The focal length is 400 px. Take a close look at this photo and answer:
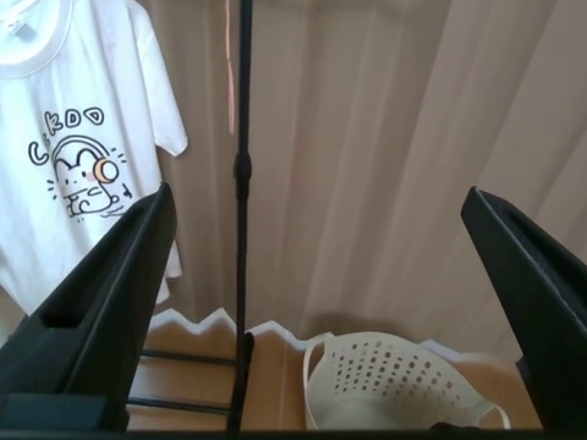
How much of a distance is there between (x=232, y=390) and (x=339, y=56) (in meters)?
0.97

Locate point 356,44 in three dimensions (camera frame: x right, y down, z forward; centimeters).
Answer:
(12.1, -33.8, 76.1)

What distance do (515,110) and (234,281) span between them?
872 millimetres

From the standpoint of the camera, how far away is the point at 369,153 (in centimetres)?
90.2

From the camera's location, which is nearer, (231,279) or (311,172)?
(311,172)

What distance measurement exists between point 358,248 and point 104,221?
0.64m

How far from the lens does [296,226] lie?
3.499 ft

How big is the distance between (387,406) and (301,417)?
0.26 m

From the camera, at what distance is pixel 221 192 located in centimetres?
103.4

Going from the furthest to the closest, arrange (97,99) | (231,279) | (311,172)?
(231,279), (311,172), (97,99)

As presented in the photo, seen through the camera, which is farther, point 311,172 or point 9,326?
point 9,326

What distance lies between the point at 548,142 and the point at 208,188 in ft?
2.64

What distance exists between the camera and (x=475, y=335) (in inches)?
52.26

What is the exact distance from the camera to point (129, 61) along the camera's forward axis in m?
0.71

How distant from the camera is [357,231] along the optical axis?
1.05 metres

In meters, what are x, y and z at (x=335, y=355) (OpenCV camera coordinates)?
(0.109, 0.349, 1.021)

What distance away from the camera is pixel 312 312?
1.26 metres

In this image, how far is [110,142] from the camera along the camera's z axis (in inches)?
29.37

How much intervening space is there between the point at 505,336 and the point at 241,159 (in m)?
1.14

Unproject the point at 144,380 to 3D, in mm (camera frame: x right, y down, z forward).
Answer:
(-454, 492, 1200)

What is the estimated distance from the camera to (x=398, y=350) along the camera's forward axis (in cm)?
106.7

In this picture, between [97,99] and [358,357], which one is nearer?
[97,99]

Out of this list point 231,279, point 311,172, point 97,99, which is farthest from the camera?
point 231,279
